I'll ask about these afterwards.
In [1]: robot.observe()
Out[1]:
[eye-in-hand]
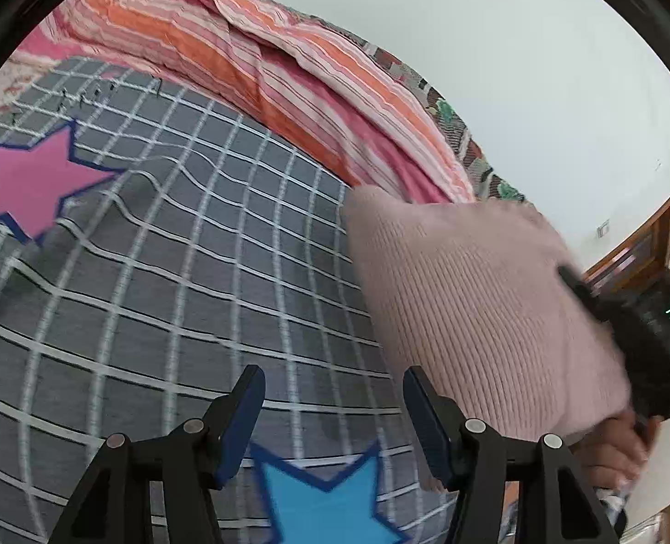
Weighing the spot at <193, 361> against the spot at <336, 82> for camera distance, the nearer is the spot at <193, 361>.
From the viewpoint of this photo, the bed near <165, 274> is 16.8 cm away.
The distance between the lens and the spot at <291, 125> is 38.3 cm.
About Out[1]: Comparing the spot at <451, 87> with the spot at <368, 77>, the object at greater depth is the spot at <451, 87>.
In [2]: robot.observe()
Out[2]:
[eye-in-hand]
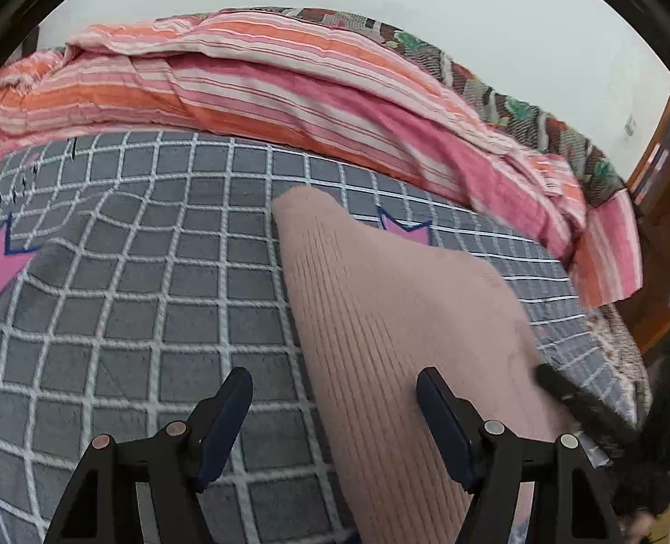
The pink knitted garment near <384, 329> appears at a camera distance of 14.6 cm.
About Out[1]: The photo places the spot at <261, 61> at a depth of 32.1 cm.
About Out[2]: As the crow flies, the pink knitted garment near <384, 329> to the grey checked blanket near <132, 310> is 15.9 cm.
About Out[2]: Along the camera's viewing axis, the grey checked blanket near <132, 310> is 14.8 cm out.
